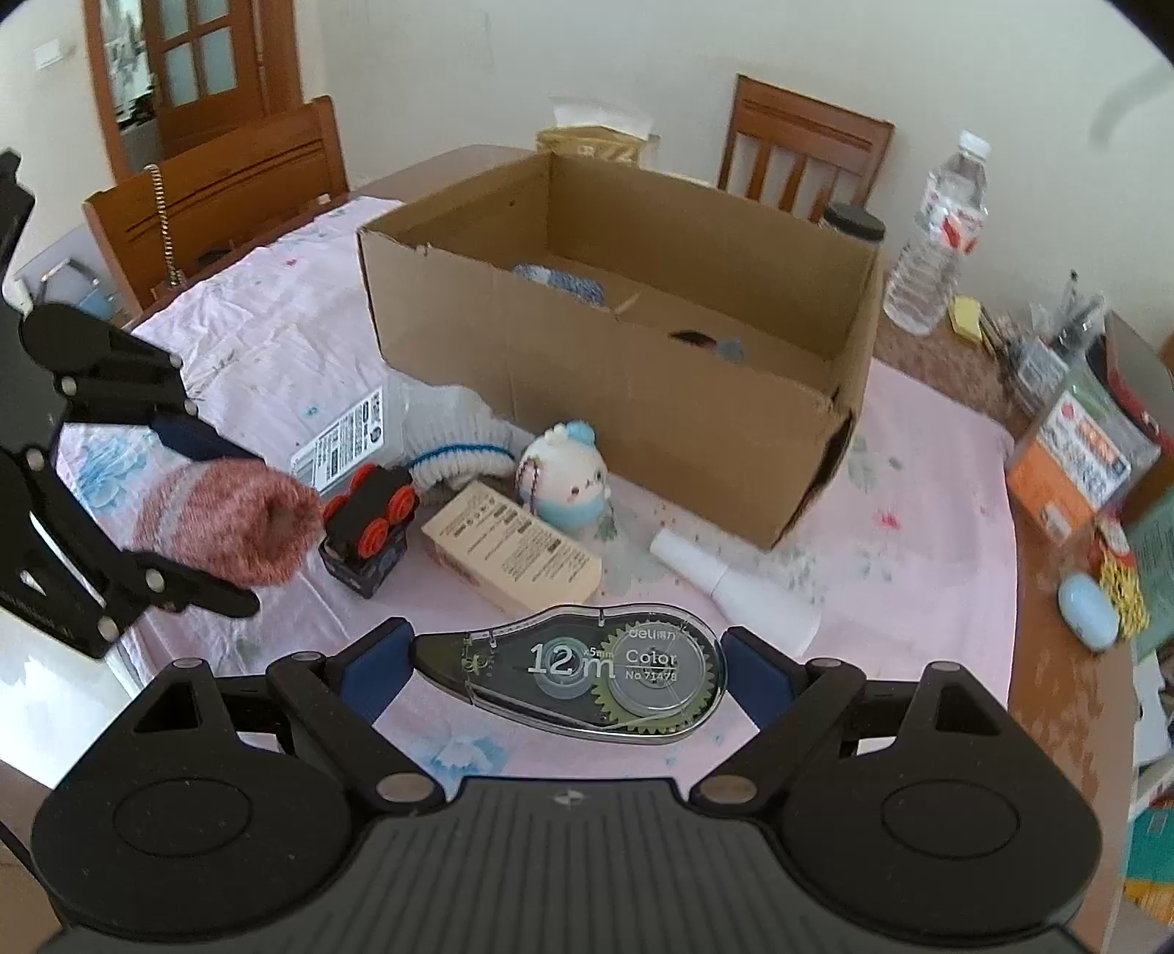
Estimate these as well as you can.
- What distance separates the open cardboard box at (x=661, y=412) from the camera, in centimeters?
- Approximately 25.2 centimeters.
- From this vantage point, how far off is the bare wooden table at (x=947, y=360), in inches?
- Approximately 17.1 inches.
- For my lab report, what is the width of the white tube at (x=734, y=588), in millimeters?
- Approximately 22 millimeters.
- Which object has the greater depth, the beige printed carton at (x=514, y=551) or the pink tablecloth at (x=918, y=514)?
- The pink tablecloth.
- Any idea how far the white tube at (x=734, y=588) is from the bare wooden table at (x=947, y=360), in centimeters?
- Approximately 39.4 centimeters.
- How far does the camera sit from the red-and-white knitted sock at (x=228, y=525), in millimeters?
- Approximately 162 millimeters.
